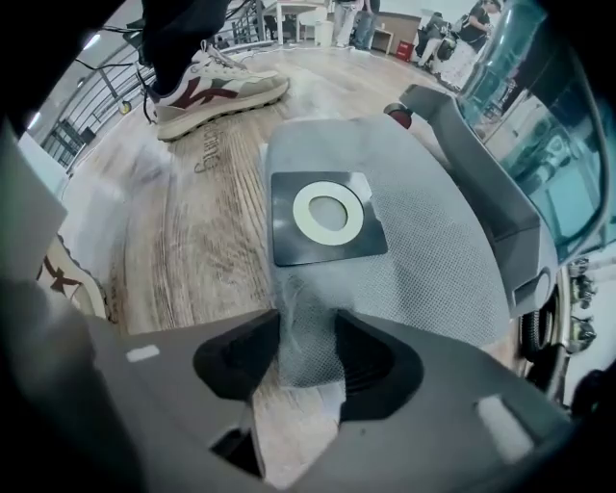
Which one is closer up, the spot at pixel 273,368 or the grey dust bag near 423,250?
The spot at pixel 273,368 is nearer the lens.
